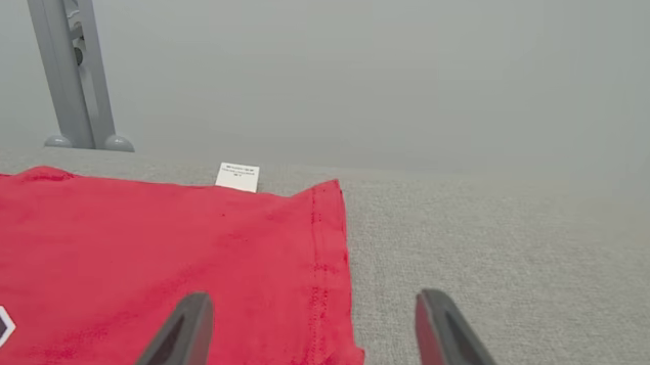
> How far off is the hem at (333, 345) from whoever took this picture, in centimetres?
19 centimetres
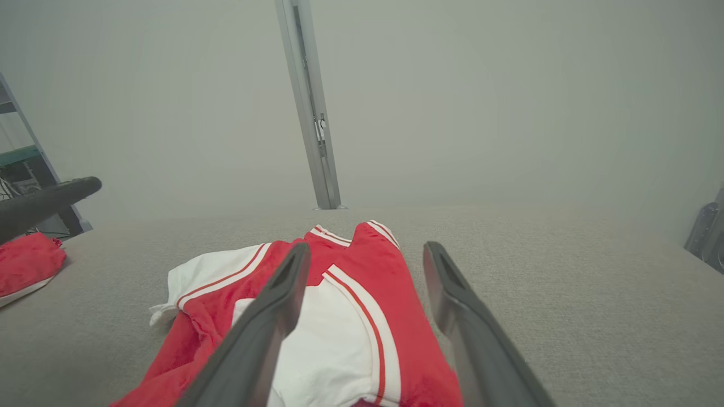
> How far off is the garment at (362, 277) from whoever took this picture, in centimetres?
25 centimetres
